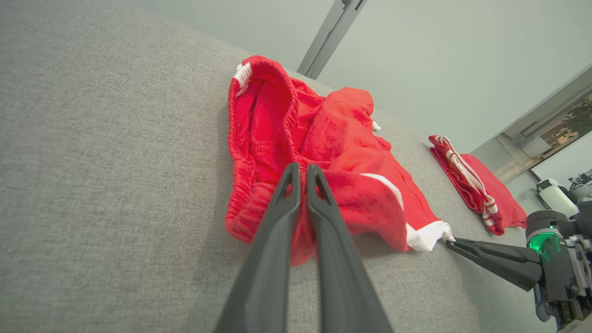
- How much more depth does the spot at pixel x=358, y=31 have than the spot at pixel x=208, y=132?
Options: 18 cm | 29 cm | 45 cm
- 45 cm
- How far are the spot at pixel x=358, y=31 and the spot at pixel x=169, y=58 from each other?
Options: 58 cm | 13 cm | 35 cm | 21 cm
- 58 cm
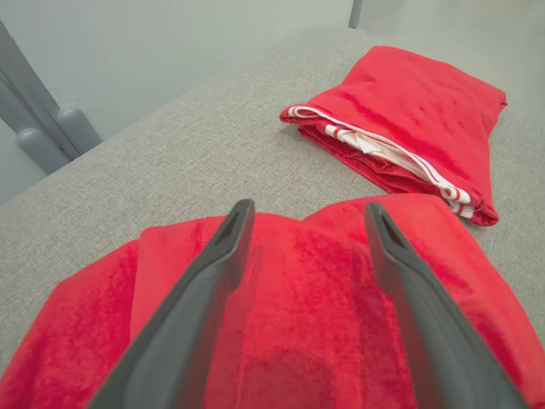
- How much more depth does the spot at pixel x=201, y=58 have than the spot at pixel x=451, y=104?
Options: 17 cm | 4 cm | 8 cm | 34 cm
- 34 cm
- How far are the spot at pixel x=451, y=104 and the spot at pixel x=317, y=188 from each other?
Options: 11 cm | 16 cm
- 16 cm
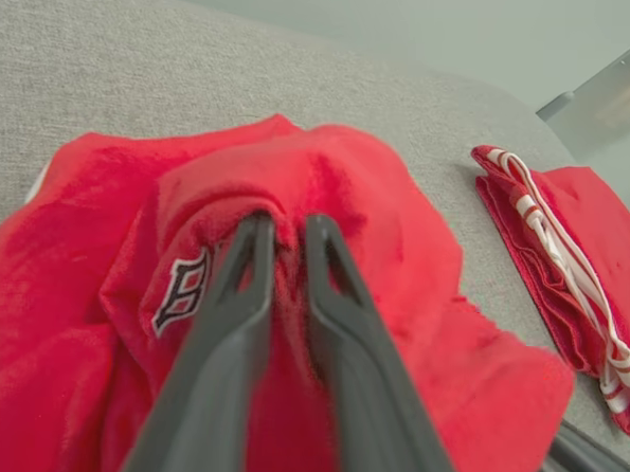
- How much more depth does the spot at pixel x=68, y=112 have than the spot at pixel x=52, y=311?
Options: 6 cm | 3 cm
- 6 cm
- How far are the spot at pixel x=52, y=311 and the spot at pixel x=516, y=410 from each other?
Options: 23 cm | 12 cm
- 12 cm
